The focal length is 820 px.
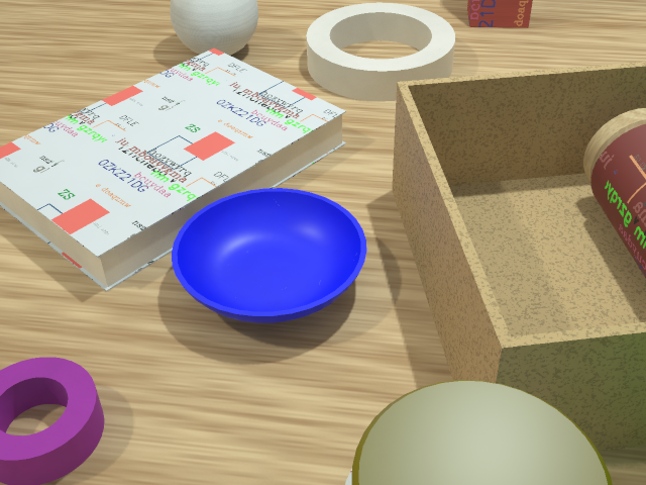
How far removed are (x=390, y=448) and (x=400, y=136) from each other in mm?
257

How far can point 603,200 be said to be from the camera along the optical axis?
44.9 centimetres

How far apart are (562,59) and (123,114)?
0.331 m

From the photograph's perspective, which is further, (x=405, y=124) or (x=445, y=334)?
(x=405, y=124)

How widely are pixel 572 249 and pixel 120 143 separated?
10.81 inches

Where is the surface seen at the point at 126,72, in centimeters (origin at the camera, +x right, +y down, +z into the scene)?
(-14.9, -12.9, 62.5)

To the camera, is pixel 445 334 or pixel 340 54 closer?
pixel 445 334

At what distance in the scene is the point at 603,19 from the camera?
678 mm

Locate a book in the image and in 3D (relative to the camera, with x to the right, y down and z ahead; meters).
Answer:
(160, 161), at (-0.096, -0.048, 0.490)

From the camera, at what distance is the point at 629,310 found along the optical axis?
420 mm

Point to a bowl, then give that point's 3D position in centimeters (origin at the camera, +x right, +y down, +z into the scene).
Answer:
(268, 255), at (-3.0, 0.7, 45.6)

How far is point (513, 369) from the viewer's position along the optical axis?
1.036 ft

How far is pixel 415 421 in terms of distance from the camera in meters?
0.244

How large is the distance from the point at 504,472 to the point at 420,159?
0.214m

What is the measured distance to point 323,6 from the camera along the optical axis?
0.707 metres

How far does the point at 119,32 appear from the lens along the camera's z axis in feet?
2.217

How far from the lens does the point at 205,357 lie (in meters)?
0.406

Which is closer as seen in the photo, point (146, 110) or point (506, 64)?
point (146, 110)

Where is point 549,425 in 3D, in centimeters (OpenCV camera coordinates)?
(6.7, 5.4, 24.2)
